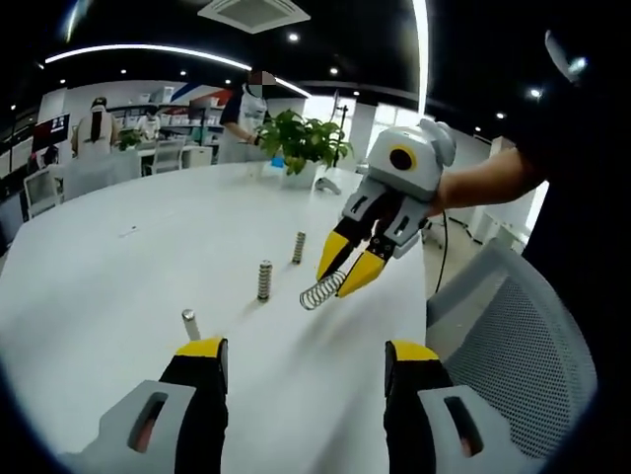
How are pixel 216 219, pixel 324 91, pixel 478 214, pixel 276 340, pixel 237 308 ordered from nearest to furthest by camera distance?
pixel 276 340, pixel 237 308, pixel 216 219, pixel 478 214, pixel 324 91

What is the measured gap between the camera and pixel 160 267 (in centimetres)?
26.4

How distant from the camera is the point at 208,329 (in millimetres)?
199

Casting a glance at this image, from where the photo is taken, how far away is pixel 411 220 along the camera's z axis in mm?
189

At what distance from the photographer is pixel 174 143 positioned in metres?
2.106

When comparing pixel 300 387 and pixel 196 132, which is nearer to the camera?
pixel 300 387

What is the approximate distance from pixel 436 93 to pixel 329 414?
195.13 inches

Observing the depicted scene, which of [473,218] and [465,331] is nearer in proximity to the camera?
[465,331]

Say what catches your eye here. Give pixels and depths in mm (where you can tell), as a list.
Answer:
- held spring (320, 290)
- bare pin (188, 323): 146 mm

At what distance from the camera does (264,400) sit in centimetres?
14.4

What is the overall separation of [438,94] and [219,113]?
4877 mm

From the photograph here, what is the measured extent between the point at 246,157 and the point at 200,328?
58.01 inches

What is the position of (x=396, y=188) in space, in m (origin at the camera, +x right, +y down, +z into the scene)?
(0.090, -0.061, 0.205)

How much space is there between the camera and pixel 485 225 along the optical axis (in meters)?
3.224

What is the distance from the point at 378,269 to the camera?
0.173m

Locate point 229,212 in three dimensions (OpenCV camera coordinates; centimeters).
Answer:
(-21.3, -8.2, 49.8)

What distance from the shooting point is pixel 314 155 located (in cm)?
78.7
